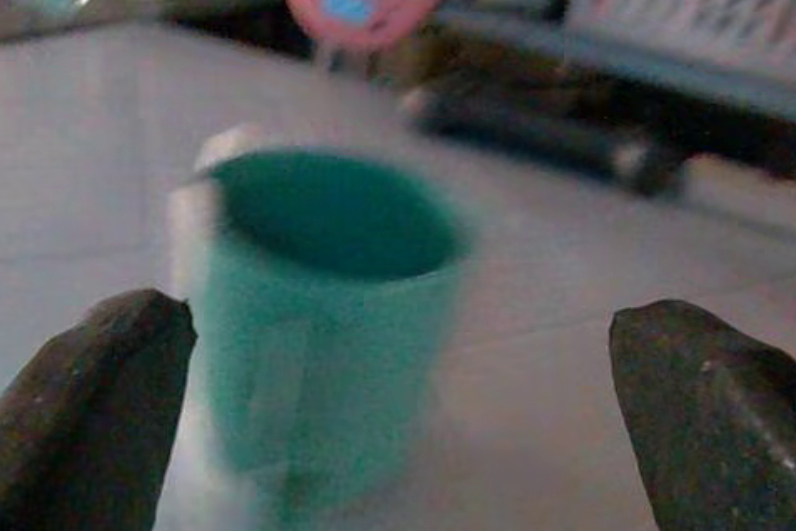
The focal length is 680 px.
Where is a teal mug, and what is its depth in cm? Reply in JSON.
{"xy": [324, 304], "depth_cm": 14.8}
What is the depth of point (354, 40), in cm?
55.5
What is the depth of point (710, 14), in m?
0.50
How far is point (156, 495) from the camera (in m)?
0.09
